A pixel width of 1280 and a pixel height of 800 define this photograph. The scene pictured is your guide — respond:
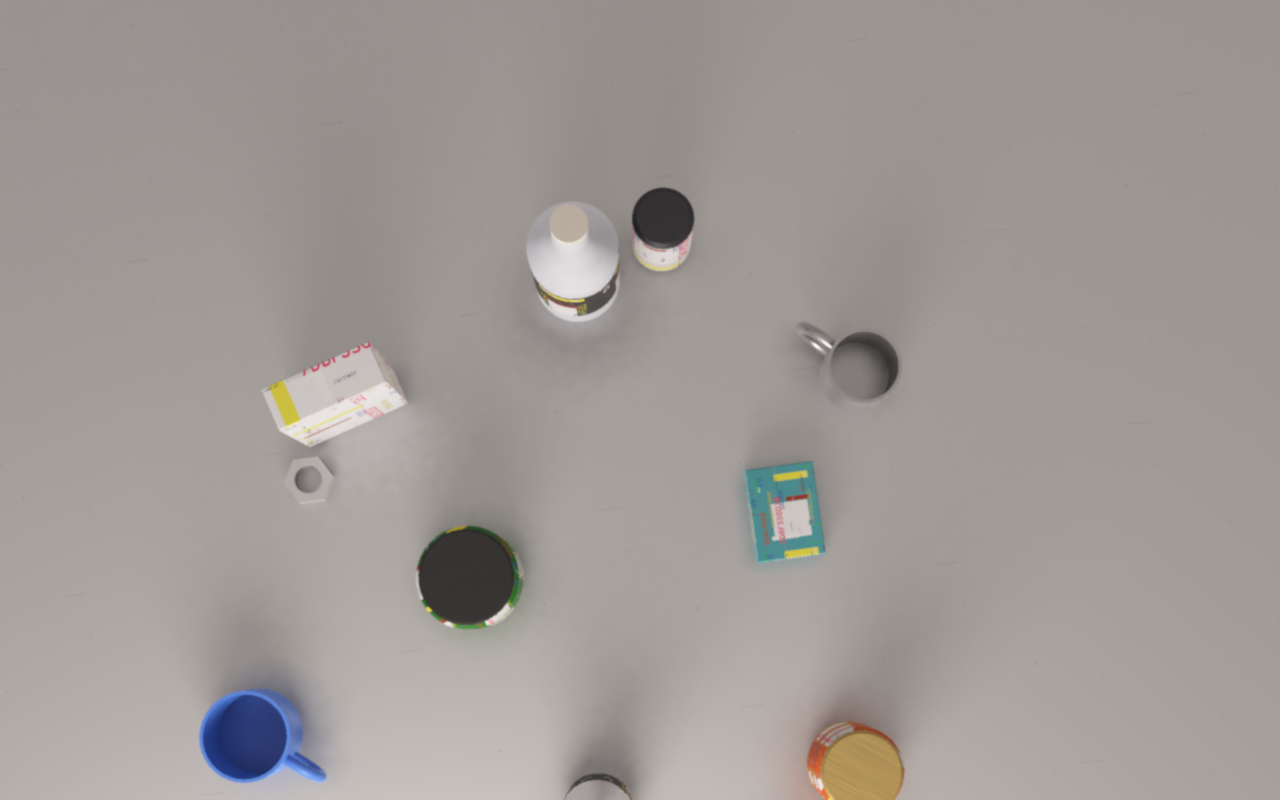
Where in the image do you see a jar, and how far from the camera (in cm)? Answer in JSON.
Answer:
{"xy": [469, 578], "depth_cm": 199.4}

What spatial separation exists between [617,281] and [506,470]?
20.1cm

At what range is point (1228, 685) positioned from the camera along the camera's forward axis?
208.9 cm

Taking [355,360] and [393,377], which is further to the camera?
[393,377]

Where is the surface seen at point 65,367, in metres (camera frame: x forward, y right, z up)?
(2.113, -0.516, 0.029)

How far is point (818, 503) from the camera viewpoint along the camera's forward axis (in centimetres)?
206.9

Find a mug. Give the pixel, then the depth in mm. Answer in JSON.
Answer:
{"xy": [254, 737], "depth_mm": 2078}

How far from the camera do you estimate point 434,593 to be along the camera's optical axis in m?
1.992

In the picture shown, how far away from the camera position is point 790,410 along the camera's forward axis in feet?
6.926

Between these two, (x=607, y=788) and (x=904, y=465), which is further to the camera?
(x=904, y=465)

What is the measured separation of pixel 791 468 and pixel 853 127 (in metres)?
0.320

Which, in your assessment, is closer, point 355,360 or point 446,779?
point 355,360

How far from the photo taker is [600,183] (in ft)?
6.988

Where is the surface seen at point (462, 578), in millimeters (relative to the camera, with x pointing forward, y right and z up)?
(1994, -150, -151)

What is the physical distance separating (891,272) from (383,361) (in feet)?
1.531

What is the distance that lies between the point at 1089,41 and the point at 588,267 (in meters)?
0.555

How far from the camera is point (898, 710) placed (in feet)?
6.844

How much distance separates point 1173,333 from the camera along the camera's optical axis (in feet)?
6.951

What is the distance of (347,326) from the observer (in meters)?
2.117
